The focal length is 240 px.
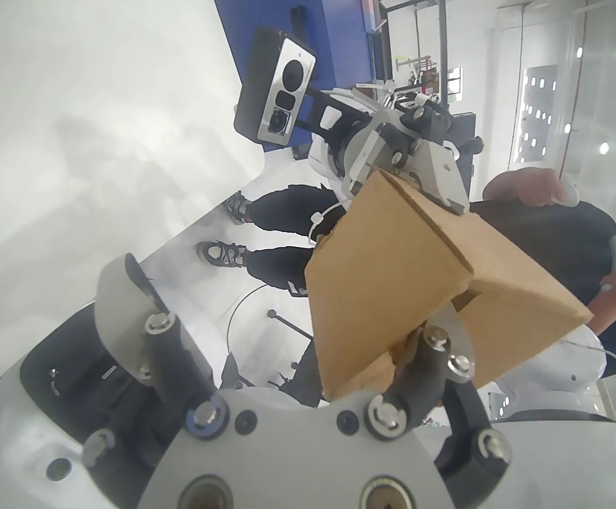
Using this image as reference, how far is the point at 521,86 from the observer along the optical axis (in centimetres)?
503.3

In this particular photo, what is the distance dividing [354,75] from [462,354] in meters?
0.836

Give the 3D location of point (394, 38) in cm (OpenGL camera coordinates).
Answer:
(168.8, 417.5, -447.4)

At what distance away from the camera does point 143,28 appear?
302 mm

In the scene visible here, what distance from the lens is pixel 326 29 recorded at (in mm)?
492

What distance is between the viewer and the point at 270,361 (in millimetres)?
1767

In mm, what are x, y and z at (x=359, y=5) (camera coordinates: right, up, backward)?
(175, 838, -764)

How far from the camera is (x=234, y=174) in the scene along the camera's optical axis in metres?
0.477

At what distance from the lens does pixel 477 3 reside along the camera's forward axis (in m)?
4.729

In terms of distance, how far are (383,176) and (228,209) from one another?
1318 mm

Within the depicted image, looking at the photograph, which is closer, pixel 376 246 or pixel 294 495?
pixel 294 495

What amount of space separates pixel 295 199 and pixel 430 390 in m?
0.952

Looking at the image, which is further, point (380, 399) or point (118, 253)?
point (118, 253)

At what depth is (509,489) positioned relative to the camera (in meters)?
0.185

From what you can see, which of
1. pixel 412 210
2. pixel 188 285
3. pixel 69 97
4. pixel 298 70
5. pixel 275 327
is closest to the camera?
pixel 412 210

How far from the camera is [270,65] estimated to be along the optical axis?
14.0cm

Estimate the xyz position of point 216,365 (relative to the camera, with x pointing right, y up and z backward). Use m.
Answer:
(-0.334, -0.405, -0.853)

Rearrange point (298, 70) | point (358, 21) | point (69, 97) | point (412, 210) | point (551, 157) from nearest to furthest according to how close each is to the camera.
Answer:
point (412, 210), point (298, 70), point (69, 97), point (358, 21), point (551, 157)

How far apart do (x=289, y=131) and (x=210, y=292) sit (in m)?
1.250

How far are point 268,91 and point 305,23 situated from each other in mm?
520

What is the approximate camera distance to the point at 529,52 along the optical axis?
15.515ft

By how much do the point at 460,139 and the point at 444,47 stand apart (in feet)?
6.306

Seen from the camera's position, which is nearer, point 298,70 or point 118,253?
point 298,70
